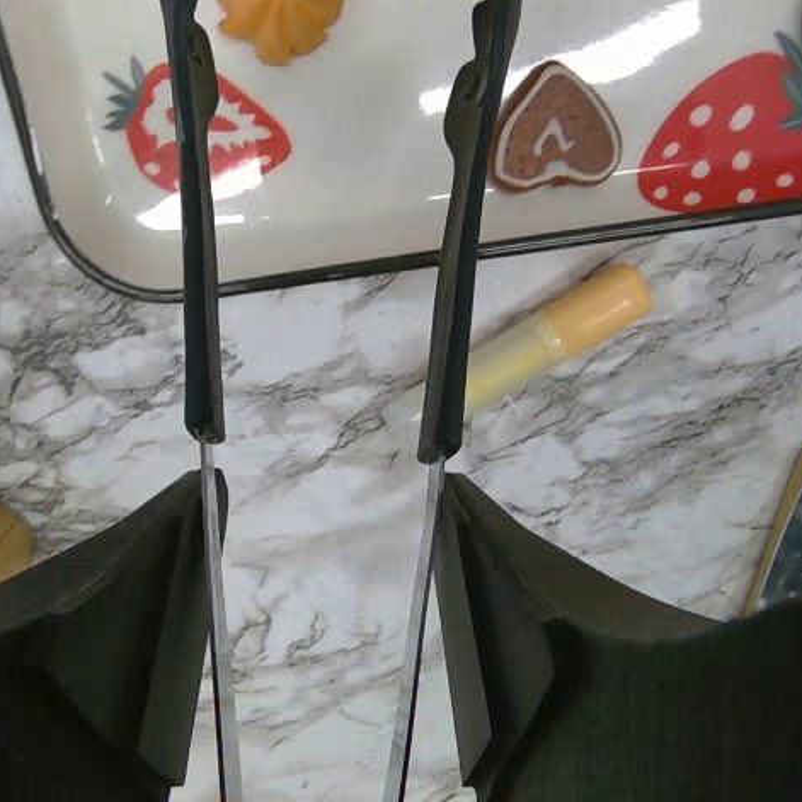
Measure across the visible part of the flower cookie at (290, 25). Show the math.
Real size ≈ 4.0 cm
Edge pixels: (220, 25), (332, 25)
Size in pixels = 332 − 220 = 112 px
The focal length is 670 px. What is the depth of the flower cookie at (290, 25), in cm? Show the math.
Distance = focal length × real size / size in pixels = 670 × 4.0 / 112 = 23.9 cm
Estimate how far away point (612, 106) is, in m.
0.252
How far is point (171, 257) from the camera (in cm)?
26.0
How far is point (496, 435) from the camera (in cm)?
30.1
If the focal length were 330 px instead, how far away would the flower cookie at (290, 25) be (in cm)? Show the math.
Distance = focal length × real size / size in pixels = 330 × 4.0 / 112 = 11.8 cm
